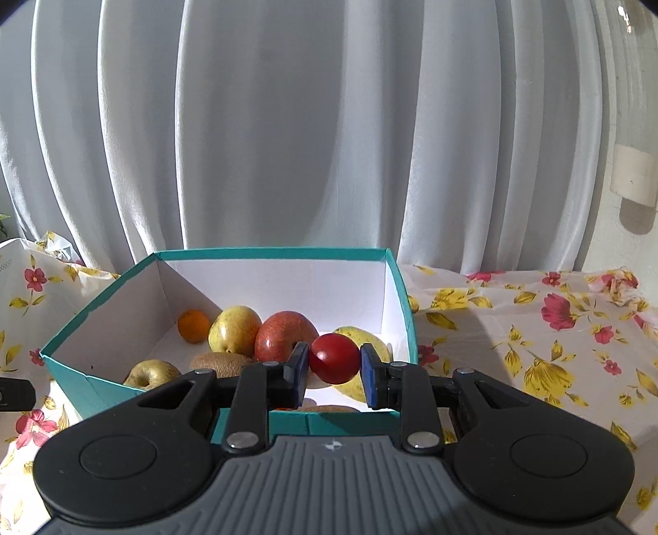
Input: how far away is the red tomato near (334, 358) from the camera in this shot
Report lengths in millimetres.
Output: 131 millimetres
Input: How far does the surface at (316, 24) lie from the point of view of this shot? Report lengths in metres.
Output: 0.318 metres
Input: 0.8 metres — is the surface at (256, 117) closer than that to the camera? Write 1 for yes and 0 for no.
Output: 1
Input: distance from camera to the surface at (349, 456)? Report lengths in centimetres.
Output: 5.2 centimetres
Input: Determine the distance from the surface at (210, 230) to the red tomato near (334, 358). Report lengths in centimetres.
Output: 37.3 centimetres
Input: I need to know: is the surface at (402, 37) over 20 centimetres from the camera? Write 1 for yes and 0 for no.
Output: 1
